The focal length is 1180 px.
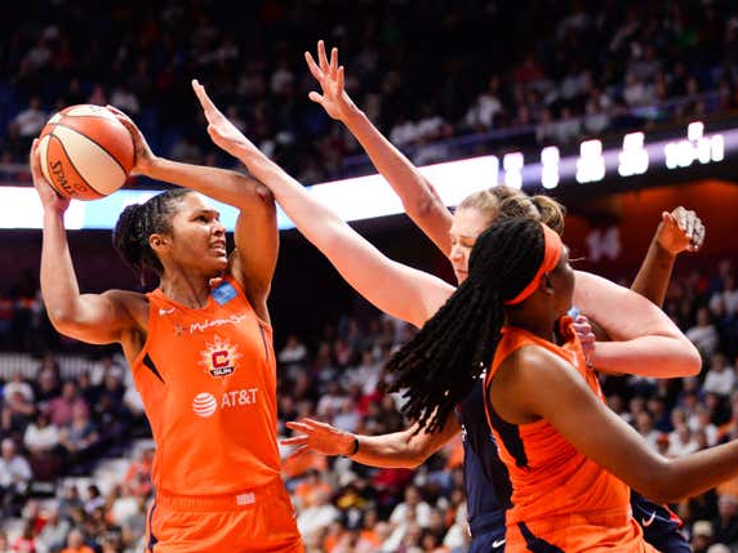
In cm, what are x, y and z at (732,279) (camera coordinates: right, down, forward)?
(386, 3, 1255)

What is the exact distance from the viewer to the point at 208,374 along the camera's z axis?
12.2 feet

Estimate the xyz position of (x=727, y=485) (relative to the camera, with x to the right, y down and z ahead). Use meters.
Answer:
(2.87, 1.67, 9.45)

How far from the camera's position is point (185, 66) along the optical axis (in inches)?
730

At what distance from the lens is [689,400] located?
1064 centimetres

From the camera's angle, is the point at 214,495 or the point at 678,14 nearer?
the point at 214,495

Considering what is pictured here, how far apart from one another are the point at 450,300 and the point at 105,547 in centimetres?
1034

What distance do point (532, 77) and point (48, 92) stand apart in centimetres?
736

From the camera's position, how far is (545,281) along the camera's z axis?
2.70 m

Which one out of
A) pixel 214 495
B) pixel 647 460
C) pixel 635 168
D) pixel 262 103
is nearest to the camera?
pixel 647 460

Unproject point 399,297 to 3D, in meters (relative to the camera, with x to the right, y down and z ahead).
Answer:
(0.09, 0.06, 3.48)

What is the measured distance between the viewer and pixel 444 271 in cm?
1741

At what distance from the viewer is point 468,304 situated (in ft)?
8.76

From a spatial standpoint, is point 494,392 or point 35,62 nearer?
point 494,392

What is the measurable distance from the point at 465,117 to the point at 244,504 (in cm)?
1222

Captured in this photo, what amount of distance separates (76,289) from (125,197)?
11909 mm

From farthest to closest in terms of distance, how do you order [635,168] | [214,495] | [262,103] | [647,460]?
[262,103]
[635,168]
[214,495]
[647,460]

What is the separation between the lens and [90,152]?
12.5 feet

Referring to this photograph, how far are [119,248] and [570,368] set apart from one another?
6.63 ft

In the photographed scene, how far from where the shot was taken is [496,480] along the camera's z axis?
3.21 metres

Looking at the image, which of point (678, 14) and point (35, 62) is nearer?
point (678, 14)

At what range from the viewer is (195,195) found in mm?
4004

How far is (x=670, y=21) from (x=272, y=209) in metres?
10.9
